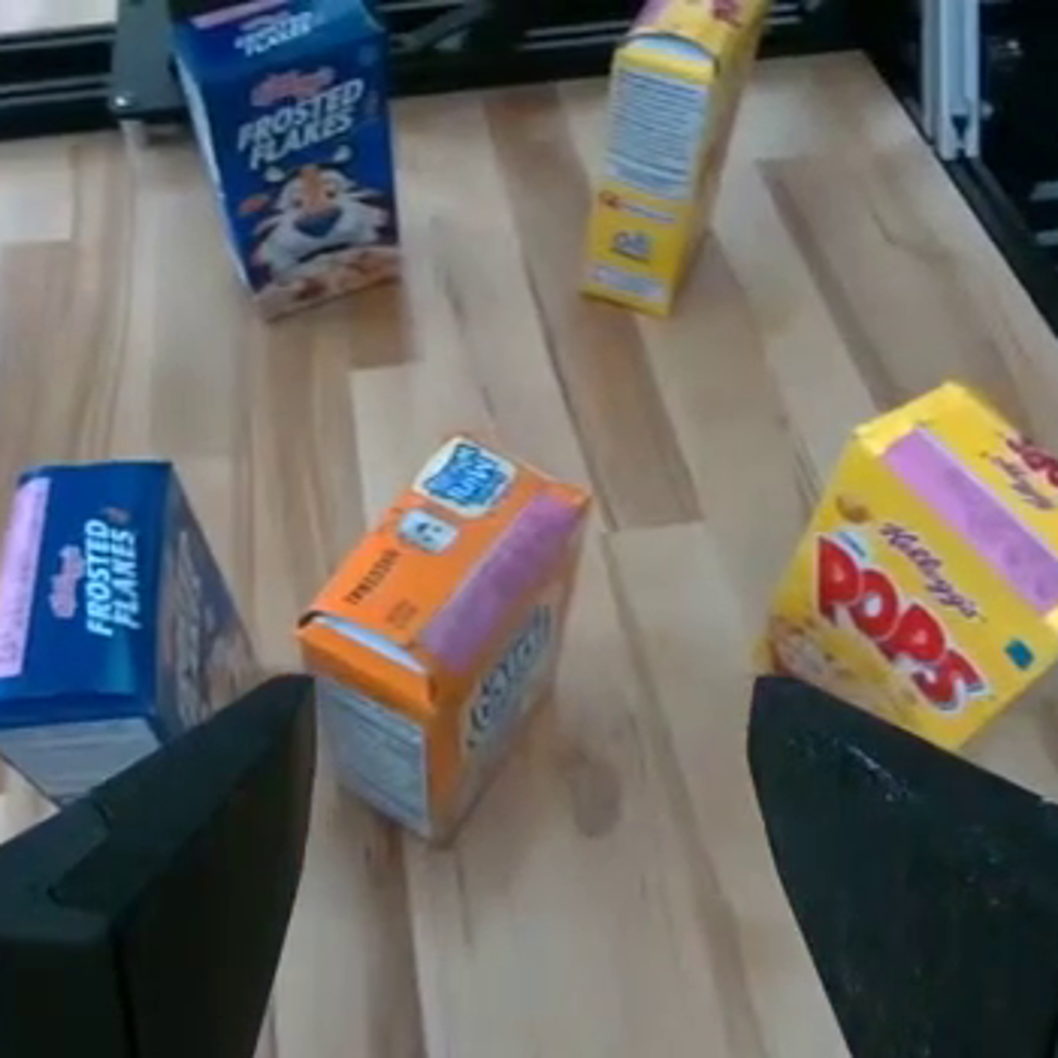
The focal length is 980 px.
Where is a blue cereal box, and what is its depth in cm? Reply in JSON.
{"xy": [279, 58], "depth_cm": 36.3}
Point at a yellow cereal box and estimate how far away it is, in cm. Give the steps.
Location: (971, 560)
Edge pixels: (827, 497), (1045, 670)
Apparent size = √((1045 − 827)² + (670 − 497)²) = 278 px
Real size ≈ 7.1 cm
Depth = focal length × real size / apparent size = 980 × 7.1 / 278 = 25.0 cm
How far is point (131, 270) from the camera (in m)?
0.479
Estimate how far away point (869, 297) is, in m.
0.458
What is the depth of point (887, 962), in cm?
7.9
